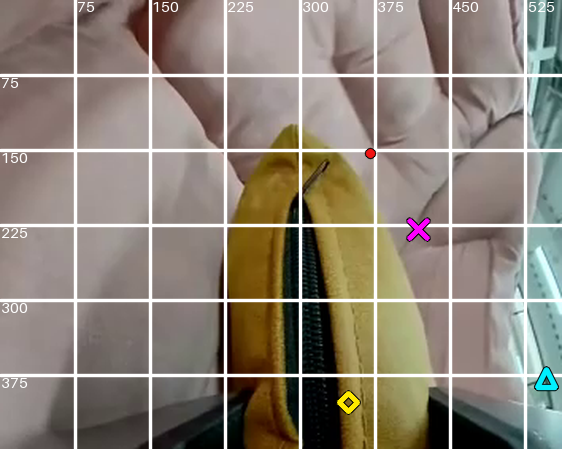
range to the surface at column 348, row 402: 2.6 in.
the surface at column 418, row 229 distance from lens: 12.8 in.
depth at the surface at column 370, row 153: 10.9 in.
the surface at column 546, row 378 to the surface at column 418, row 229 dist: 255.9 in.
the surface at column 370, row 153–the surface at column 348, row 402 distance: 10.7 in.
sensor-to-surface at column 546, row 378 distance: 95.3 in.
